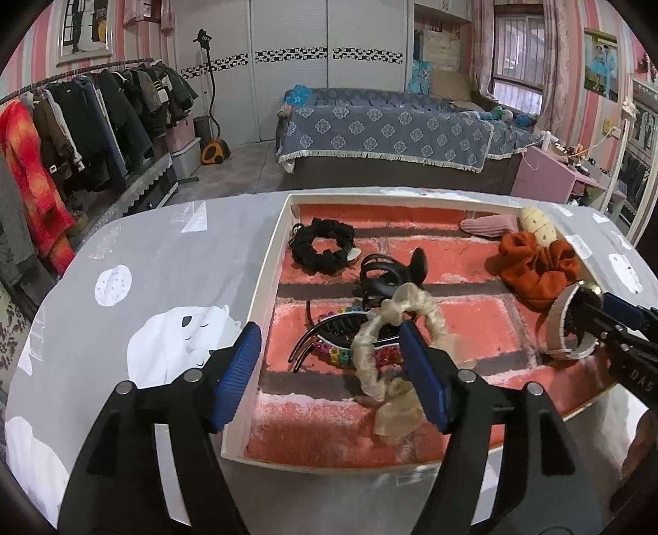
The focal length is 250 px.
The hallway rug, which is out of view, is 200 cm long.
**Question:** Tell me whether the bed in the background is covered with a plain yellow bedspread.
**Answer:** No, the bedspread is blue-grey with a pattern.

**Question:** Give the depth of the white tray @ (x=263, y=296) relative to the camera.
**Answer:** 0.17 m

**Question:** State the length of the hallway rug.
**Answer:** The hallway rug is 200 cm long.

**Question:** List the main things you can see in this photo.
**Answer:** Gripper jaws, shallow box, scrunchies, hair clips, headband, bed, clothes rack, vacuum cleaner

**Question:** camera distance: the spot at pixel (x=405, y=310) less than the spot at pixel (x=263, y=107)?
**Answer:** yes

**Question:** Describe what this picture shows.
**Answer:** Black gripper jaws reach toward a shallow white-edged box with a brick-patterned base holding hair accessories, in a bedroom with a bed and a rack of clothes.

